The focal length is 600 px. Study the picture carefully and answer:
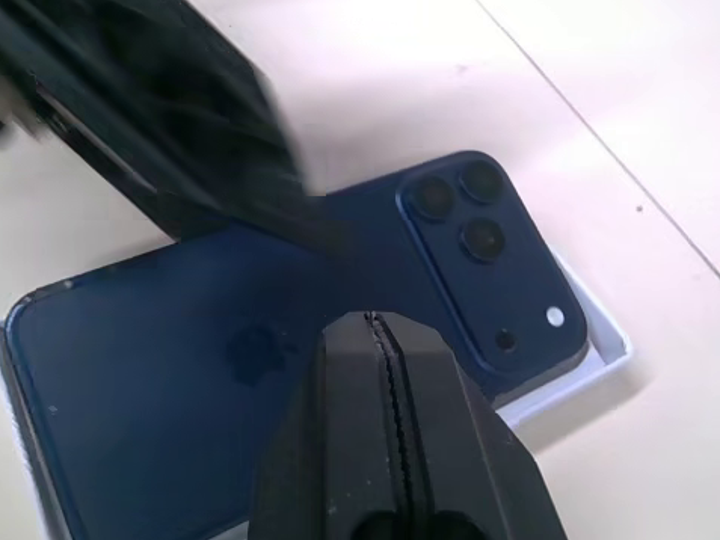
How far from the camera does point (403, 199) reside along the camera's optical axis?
7.48 inches

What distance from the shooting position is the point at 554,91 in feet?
1.02

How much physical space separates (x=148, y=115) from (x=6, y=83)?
0.03 m

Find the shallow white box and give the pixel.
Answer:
(36, 497)

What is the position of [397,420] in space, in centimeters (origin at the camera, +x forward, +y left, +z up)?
(6.7, -0.4, -1.7)

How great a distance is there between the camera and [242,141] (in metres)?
0.11

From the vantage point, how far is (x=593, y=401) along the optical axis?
0.20 m

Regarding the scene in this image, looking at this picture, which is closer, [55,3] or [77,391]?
[55,3]

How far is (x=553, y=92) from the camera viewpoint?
30.9 cm

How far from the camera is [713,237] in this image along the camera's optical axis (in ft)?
0.87

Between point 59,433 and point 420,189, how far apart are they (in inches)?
4.93

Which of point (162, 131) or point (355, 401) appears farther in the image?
point (162, 131)

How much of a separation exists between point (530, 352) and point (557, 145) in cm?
13.3

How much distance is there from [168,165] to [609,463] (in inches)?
6.43

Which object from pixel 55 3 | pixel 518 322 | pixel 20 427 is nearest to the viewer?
pixel 55 3

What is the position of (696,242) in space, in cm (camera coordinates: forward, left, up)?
(26.3, -14.3, 1.2)

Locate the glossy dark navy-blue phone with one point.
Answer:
[168, 414]

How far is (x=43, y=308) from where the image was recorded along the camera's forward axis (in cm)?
14.7

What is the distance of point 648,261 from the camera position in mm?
250
